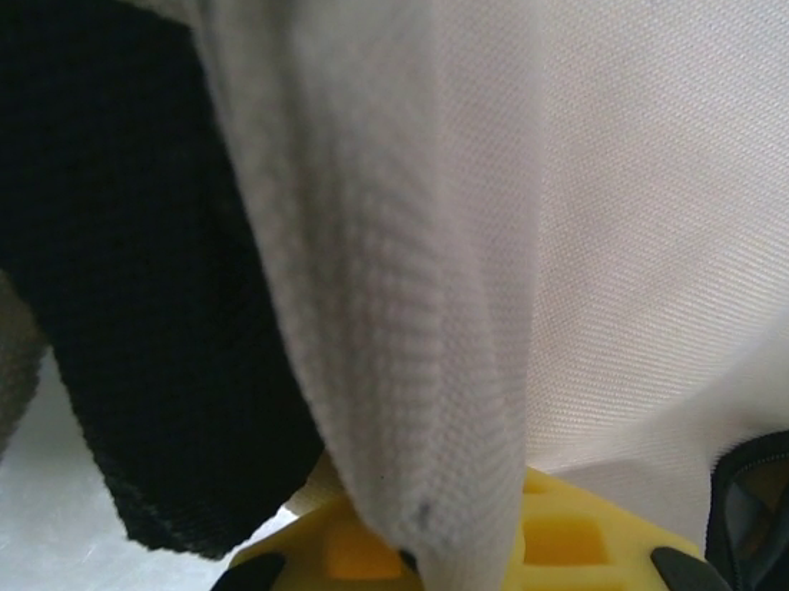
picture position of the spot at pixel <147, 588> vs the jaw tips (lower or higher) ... lower
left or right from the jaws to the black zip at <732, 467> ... right
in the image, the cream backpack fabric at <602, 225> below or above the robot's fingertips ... above
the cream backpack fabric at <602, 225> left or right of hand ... right
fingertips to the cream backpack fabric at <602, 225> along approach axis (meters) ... 0.03
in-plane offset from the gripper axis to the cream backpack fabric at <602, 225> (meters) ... right: 0.02 / up: 0.04
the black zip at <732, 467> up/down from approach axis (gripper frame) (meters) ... down: 0.03
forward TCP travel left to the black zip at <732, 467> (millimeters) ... 37
